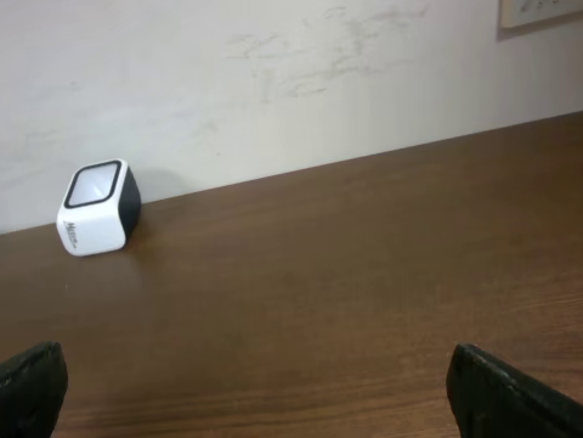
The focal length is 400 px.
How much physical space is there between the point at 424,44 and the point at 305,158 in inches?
8.97

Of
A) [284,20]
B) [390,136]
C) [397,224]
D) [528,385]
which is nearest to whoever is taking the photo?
[528,385]

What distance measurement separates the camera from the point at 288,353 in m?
0.317

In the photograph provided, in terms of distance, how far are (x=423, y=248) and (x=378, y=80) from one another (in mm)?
286

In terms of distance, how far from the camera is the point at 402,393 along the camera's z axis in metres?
0.272

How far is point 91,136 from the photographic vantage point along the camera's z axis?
1.890 ft

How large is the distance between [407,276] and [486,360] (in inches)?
11.63

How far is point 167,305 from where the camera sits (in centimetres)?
39.5

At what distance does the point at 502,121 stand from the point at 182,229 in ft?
1.655

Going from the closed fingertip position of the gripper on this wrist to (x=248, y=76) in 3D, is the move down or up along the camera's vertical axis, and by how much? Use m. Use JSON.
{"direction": "up", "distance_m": 0.238}

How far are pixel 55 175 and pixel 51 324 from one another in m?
0.299

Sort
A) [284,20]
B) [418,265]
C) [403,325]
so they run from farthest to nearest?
[284,20] → [418,265] → [403,325]

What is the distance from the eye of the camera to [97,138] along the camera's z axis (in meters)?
0.578

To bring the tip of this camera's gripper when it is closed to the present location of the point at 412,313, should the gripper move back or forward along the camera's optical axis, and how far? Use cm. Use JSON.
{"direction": "forward", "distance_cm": 23.8}

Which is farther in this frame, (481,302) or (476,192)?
(476,192)

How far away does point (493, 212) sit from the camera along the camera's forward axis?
439mm

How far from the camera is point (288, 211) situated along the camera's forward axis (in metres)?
0.523

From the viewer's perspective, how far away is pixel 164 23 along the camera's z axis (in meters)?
0.514

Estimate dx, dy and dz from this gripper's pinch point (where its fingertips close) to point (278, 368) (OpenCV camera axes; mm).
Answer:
(-1, 81, 212)

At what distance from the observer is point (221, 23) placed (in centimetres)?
52.1

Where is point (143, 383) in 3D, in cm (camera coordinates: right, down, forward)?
(-12.1, 13.5, 31.3)

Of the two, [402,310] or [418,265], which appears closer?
[402,310]

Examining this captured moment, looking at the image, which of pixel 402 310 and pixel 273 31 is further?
pixel 273 31

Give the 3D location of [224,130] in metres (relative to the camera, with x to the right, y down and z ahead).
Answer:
(-0.103, -0.134, 0.591)

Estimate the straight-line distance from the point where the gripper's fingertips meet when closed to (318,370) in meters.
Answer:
0.221

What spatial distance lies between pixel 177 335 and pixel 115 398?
0.073m

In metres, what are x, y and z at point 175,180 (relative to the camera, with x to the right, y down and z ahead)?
(-0.188, -0.062, 0.623)
